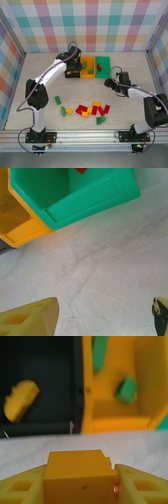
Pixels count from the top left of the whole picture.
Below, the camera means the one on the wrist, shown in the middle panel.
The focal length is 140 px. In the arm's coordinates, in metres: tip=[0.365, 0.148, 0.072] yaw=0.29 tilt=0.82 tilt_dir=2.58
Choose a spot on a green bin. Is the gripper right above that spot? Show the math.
Green bin: pixel (90, 201)
Spot straight below the gripper: (138, 291)
Error right in the image ≈ -0.028 m
Error up in the image ≈ 0.090 m
Image right, in the arm's axes = (cos(yaw), sin(yaw)) = (cos(0.29), sin(0.29)) = (0.958, 0.286)
Image up, in the arm's axes = (-sin(yaw), cos(yaw)) = (-0.286, 0.958)
Move = error right * image right + error up * image up = -0.028 * (0.958, 0.286) + 0.090 * (-0.286, 0.958) = (-0.053, 0.078) m
Target = tip + move = (0.365, 0.148) + (-0.053, 0.078) = (0.312, 0.226) m
Distance to move = sqrt((-0.053)^2 + 0.078^2) = 0.094 m
Lined up (within 0.02 m)? 0.094 >= 0.02, so no
